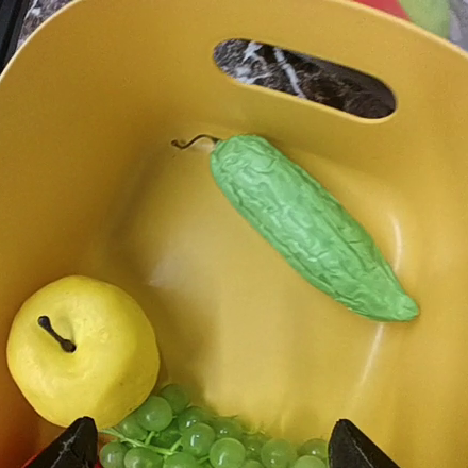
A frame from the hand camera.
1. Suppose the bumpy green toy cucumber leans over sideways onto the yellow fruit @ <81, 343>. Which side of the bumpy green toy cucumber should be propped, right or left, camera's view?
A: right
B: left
B
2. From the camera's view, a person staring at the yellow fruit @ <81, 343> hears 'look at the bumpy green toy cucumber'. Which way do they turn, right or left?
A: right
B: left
A
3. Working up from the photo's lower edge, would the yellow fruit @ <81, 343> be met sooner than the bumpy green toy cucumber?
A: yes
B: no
A
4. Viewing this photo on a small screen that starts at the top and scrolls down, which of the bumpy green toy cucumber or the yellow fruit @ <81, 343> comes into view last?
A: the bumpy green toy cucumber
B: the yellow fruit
B
